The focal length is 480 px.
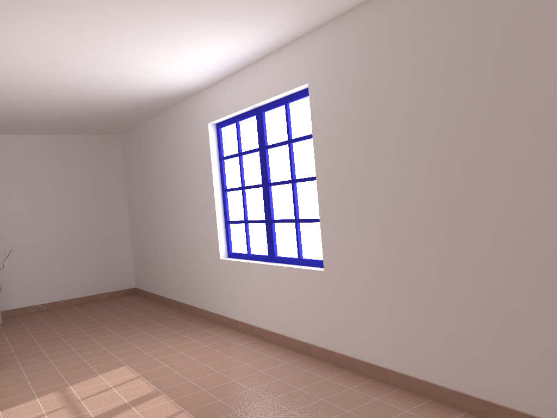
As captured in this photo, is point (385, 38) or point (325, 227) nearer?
point (385, 38)

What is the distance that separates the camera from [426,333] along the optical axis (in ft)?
9.59

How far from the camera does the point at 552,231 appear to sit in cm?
226

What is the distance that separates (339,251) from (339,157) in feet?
2.24

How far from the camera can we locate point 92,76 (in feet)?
13.9

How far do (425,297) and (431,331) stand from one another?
0.21 metres

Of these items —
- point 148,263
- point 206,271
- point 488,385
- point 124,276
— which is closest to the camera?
point 488,385

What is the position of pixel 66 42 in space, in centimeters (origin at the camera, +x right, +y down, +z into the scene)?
(-147, -116, 336)

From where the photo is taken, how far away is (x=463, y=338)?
2709mm

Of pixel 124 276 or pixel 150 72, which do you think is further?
pixel 124 276

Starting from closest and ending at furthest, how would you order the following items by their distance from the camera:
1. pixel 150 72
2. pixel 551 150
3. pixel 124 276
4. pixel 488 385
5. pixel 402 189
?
1. pixel 551 150
2. pixel 488 385
3. pixel 402 189
4. pixel 150 72
5. pixel 124 276

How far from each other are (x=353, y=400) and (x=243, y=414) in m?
0.68

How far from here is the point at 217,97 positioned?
4858 mm

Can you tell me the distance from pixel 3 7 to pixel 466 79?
102 inches

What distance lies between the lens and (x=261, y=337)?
178 inches

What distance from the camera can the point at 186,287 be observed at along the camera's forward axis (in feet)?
19.4

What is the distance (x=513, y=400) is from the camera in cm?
249

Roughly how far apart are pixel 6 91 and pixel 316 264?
10.7 feet

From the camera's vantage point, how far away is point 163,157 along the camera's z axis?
20.3 ft

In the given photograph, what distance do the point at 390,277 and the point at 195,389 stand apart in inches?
62.1

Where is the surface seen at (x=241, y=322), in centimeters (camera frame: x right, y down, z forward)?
(-37, 113, 480)

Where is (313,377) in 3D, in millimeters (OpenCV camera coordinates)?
(250, 1199, 3434)
